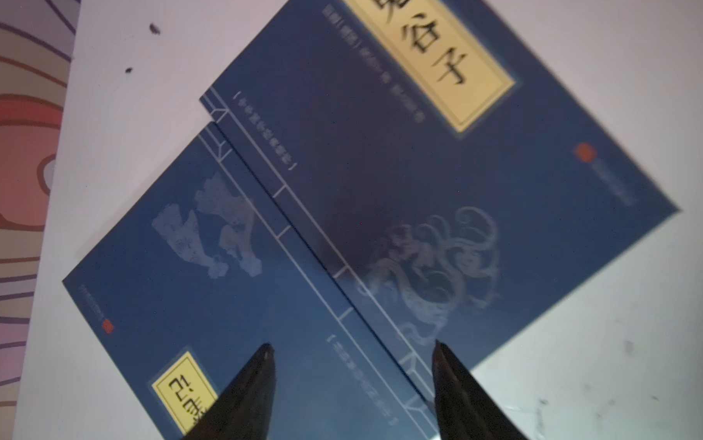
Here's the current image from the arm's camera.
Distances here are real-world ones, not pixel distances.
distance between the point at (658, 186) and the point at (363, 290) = 14.0 centimetres.
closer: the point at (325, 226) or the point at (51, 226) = The point at (325, 226).
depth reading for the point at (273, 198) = 13.6 centimetres.
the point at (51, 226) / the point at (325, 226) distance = 18.7 centimetres.
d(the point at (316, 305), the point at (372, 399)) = 5.1 centimetres.
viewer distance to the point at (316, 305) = 13.3 centimetres.
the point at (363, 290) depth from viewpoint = 12.9 centimetres.
